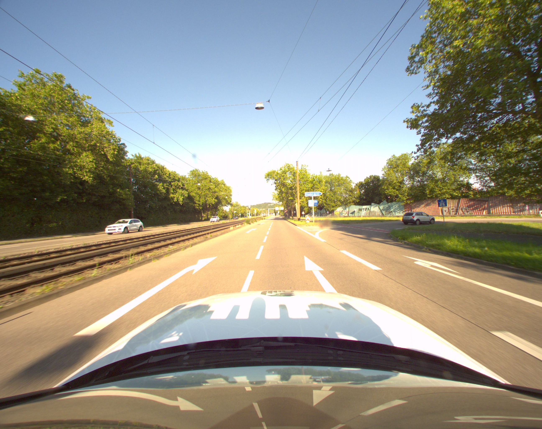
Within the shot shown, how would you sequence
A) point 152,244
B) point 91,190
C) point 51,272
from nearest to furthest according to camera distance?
point 51,272
point 152,244
point 91,190

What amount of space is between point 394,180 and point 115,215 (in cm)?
6487

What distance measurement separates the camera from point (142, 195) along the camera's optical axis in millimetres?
43740

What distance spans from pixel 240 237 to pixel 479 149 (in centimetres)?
1823

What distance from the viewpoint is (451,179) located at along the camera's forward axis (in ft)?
156

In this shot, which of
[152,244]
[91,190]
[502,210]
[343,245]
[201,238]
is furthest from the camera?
[502,210]

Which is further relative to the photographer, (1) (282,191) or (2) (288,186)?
(1) (282,191)

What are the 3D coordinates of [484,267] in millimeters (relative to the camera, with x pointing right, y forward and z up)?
(5947, 5756, -1505)

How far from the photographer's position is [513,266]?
5426mm

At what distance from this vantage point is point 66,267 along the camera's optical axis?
6723 millimetres

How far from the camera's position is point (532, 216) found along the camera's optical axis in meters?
31.4

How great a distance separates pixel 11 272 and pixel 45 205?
81.5 ft

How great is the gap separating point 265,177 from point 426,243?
39.8 m

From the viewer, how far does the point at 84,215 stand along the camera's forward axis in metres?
27.9

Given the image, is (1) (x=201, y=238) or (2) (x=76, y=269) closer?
(2) (x=76, y=269)

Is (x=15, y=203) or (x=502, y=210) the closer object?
(x=15, y=203)

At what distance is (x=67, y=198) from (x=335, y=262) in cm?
3232

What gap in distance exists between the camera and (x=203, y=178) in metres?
72.2

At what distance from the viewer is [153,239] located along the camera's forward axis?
1443cm

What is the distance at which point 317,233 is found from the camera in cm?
1691

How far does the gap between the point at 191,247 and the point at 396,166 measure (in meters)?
62.2

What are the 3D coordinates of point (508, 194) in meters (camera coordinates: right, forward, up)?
(43.95, 38.13, 3.54)

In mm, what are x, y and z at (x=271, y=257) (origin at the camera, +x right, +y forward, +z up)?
(-122, 7422, -1594)
